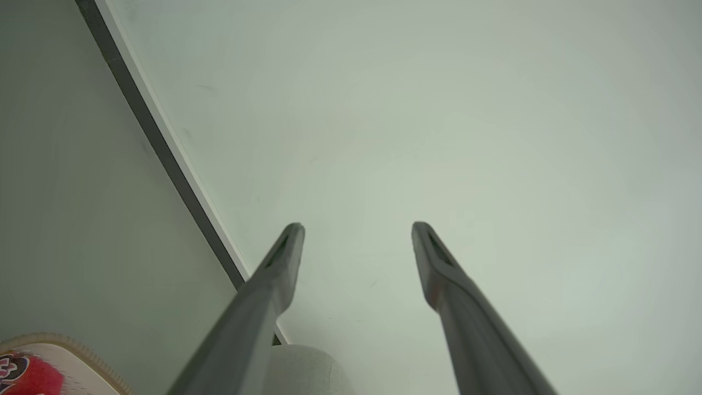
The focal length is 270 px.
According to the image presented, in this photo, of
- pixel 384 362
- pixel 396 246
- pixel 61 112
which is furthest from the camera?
pixel 384 362

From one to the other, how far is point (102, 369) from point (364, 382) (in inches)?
39.29

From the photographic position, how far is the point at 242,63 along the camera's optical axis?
540 mm

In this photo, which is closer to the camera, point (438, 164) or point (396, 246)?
point (438, 164)

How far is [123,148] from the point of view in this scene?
0.552 metres

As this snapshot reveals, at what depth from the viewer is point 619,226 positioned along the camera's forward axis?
0.694 meters

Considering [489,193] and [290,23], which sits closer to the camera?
[290,23]

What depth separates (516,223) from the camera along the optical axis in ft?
2.307

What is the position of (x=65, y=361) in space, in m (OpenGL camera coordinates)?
(-0.341, -0.183, -0.295)

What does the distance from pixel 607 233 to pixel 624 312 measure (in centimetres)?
39.0

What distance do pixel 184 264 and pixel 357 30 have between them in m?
0.666

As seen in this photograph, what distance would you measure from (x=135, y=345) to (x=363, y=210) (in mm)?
561

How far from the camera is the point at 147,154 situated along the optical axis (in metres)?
0.611

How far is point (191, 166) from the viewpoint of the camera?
0.652 meters

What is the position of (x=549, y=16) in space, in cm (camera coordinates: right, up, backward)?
(37.6, 36.6, -48.2)

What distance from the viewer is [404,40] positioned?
0.513 m

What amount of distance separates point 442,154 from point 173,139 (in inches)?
24.76

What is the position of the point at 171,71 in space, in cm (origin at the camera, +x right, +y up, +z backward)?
(-37.8, 29.1, -54.8)

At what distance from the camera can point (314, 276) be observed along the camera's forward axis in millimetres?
816

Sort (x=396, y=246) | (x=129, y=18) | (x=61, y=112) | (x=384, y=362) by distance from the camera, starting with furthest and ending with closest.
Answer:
(x=384, y=362)
(x=396, y=246)
(x=129, y=18)
(x=61, y=112)

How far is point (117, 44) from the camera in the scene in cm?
51.4

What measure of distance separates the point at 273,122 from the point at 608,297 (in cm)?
113.6
